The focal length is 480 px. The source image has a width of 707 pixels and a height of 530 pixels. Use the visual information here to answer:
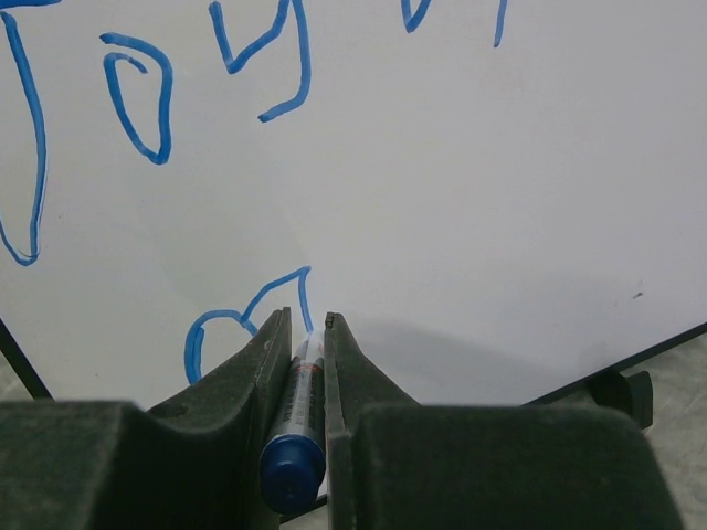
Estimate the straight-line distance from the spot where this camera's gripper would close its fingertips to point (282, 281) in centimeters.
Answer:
4.3

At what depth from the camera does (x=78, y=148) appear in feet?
0.503

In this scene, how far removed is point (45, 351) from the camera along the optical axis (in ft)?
0.558

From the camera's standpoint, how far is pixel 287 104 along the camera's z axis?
0.552 feet

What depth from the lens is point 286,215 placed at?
18.0 centimetres

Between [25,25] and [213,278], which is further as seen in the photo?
[213,278]

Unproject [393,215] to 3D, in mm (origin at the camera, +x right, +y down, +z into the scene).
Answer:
(16, -20, 193)

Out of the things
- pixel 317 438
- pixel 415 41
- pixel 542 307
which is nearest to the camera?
pixel 317 438

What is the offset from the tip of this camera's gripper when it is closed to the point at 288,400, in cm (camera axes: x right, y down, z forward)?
(0.1, 1.0, -5.2)

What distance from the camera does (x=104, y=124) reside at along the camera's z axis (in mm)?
153

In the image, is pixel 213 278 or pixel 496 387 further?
pixel 496 387

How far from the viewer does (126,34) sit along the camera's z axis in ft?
0.484

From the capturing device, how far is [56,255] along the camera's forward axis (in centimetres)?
16.1

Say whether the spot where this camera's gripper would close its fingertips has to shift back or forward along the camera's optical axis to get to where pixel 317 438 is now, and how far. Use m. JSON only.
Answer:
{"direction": "back", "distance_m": 0.069}

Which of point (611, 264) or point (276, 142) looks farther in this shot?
point (611, 264)

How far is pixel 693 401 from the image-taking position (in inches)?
10.69

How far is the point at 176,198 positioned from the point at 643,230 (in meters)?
0.208

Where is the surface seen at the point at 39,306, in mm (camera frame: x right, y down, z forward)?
(-113, 15, 165)

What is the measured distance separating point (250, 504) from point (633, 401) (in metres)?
0.229

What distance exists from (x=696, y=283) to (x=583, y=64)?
0.133 metres

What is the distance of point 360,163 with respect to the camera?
7.18 inches

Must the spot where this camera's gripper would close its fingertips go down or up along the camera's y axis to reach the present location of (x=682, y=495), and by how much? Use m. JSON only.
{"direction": "down", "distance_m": 0.100}

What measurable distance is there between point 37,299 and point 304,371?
4.49 inches

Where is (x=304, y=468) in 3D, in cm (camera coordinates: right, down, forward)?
(-0.8, 3.2, 7.5)

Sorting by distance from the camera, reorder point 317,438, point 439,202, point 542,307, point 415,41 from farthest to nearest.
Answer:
point 542,307
point 439,202
point 415,41
point 317,438

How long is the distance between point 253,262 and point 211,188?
0.032m

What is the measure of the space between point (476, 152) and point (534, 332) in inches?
3.66
